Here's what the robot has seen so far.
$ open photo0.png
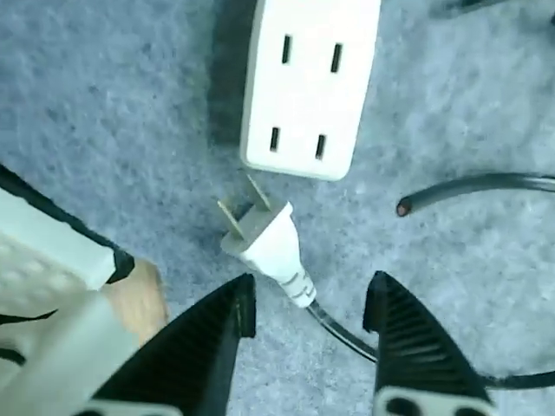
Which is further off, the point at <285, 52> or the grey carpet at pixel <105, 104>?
the grey carpet at pixel <105, 104>
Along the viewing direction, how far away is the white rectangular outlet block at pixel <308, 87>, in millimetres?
94 mm
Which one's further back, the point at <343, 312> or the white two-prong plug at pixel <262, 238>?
the point at <343, 312>
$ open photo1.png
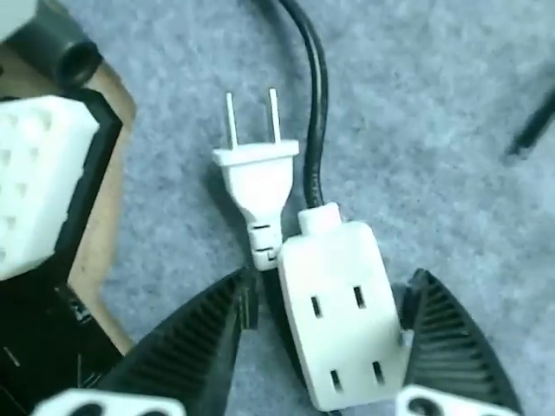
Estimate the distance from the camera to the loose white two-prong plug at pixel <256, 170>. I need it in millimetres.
113 mm
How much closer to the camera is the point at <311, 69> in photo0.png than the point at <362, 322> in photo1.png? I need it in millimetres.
20 mm
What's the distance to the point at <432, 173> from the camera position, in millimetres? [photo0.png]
120 mm
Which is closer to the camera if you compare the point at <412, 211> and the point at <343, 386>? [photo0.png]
the point at <412, 211>
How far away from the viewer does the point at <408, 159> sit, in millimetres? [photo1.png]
115 mm
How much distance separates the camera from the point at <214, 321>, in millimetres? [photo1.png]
100 mm
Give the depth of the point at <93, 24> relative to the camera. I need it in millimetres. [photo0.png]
106 mm
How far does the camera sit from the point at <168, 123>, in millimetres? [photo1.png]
122 mm
